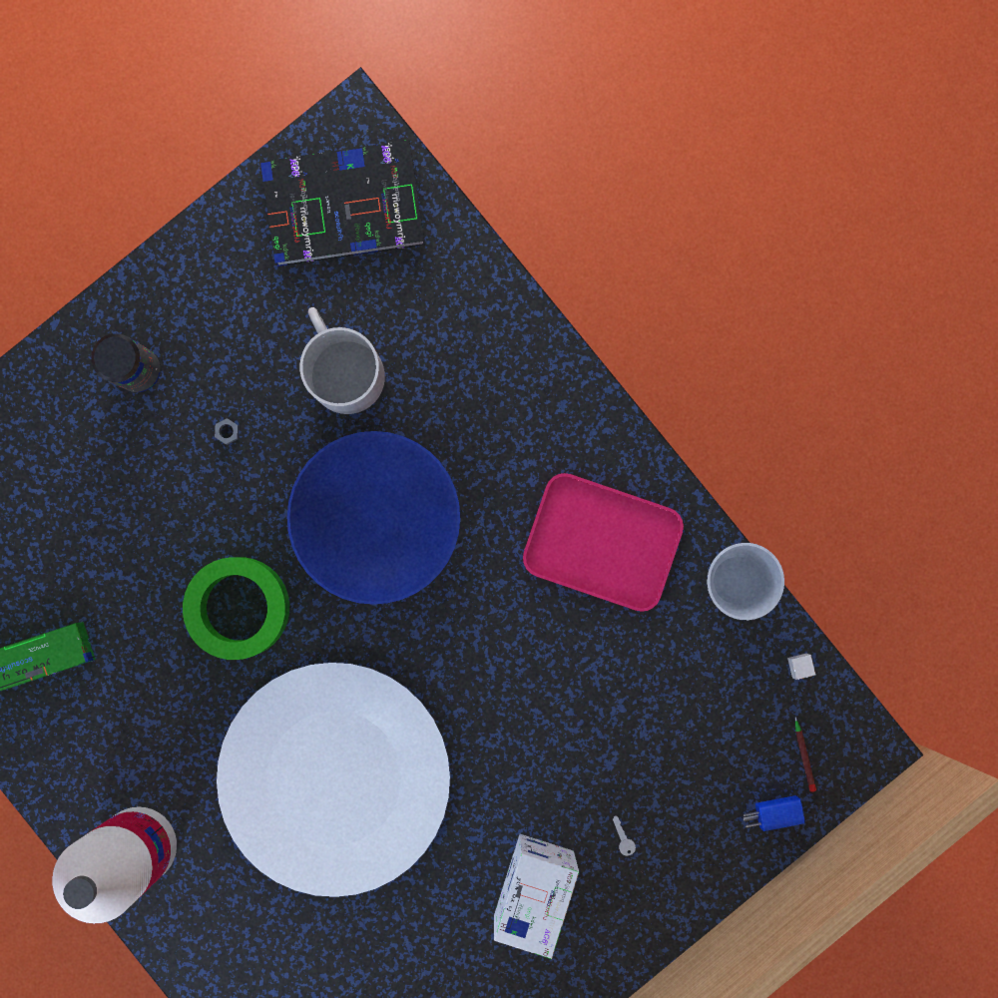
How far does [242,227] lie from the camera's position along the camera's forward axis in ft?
7.16

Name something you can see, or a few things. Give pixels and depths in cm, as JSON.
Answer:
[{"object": "pen", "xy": [804, 757], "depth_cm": 215.7}, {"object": "bottle", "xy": [114, 864], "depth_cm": 190.4}]

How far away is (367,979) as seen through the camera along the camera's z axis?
7.073 ft

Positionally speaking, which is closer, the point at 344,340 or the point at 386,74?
the point at 344,340

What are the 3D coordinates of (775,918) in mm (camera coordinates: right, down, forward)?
(295, 447, 2007)

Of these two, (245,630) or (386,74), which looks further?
(386,74)

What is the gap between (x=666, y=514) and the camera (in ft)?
7.12

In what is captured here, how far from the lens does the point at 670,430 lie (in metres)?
2.80

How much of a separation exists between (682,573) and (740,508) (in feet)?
2.12

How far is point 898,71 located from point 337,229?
42.40 inches

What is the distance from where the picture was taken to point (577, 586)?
2167 millimetres

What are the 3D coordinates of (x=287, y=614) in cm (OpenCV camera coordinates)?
(-24.1, 13.2, 215.4)

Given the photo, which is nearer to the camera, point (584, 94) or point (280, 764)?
point (280, 764)

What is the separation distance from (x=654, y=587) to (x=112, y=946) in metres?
1.11

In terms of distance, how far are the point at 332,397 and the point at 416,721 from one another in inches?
15.10

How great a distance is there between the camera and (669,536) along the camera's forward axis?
216.9 cm

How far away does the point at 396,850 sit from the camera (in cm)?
214.7

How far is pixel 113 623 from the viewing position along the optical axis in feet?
7.11
